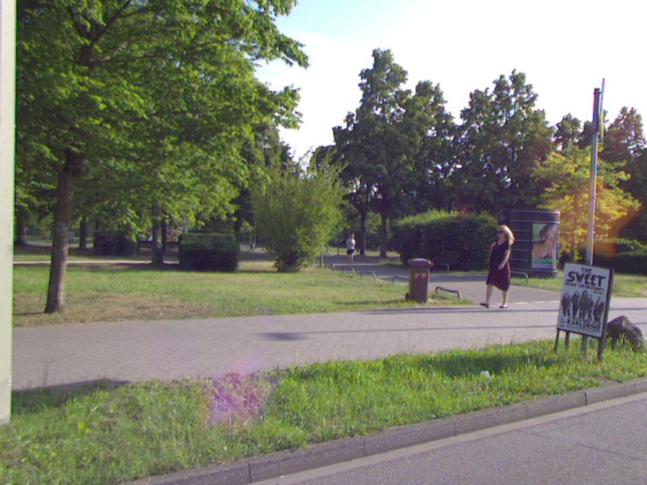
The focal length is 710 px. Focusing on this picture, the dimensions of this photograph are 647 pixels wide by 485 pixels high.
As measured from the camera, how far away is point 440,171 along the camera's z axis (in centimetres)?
5717

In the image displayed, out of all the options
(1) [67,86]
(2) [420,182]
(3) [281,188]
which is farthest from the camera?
(2) [420,182]

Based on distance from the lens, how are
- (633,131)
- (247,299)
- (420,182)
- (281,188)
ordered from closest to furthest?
(247,299), (281,188), (420,182), (633,131)

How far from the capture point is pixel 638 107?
174 feet

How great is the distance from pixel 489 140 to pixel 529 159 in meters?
4.08

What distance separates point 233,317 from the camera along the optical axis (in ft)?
36.4

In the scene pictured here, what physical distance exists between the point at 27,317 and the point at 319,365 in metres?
5.47

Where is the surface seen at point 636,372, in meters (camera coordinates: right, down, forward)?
(3.68, 1.46, 8.08)

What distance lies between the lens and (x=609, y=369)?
27.1 feet

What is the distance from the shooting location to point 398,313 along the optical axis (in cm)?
1261

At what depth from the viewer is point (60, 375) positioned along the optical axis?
673 cm

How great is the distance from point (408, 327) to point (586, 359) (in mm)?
3037

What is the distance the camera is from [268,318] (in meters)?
11.1

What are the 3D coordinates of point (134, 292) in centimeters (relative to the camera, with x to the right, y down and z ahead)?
(-415, 107, 1579)

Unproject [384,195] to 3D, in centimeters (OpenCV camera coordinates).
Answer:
(435, -317, 4928)

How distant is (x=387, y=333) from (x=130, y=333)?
351 centimetres

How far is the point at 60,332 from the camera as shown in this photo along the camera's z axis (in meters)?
9.04

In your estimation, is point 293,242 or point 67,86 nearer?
point 67,86

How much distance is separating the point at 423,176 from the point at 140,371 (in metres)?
42.8

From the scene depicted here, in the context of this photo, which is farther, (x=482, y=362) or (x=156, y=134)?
(x=156, y=134)

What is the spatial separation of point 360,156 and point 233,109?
34.3 meters

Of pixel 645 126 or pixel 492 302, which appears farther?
pixel 645 126

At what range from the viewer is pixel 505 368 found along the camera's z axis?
25.6 ft
